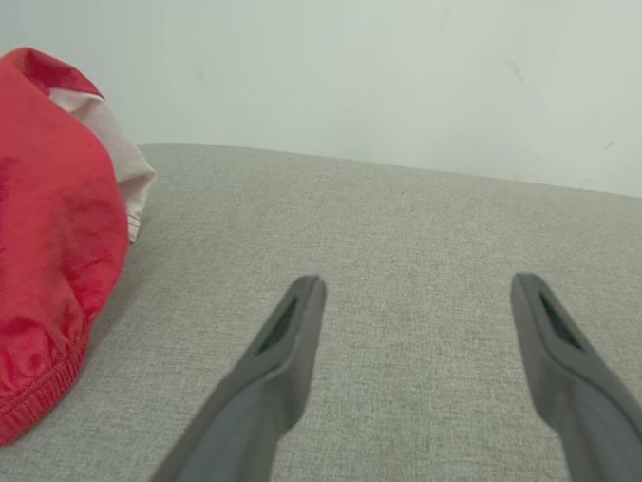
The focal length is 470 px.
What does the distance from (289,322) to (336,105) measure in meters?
0.624

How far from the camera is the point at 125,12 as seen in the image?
2.191 ft

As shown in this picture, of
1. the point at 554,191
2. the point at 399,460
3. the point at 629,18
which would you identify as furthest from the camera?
the point at 629,18

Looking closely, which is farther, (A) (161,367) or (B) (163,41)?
(B) (163,41)

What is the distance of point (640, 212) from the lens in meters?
0.389

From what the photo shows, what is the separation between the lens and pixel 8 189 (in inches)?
7.96

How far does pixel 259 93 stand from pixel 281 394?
659 millimetres

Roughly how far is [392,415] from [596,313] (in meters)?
0.147

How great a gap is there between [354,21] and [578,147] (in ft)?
1.228

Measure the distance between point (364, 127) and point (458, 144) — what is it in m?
0.143

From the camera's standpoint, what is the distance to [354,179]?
42.8cm

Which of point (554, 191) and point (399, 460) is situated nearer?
point (399, 460)

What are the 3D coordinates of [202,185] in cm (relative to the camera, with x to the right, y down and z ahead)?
(-9.5, -4.7, 40.9)

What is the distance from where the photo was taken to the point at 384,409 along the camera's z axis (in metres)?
0.216

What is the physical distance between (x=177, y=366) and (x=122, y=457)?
0.046 m

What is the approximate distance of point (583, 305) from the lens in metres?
0.269

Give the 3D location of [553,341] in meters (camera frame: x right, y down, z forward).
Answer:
(0.040, 0.018, 0.077)

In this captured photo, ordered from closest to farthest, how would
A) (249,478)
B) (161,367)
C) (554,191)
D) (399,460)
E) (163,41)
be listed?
(249,478) < (399,460) < (161,367) < (554,191) < (163,41)

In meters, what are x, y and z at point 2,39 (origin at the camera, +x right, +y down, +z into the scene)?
(-0.450, -0.288, 0.722)

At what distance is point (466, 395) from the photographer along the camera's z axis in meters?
0.221

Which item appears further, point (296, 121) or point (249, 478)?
point (296, 121)

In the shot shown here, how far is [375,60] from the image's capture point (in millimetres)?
634

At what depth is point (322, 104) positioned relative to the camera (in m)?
0.681
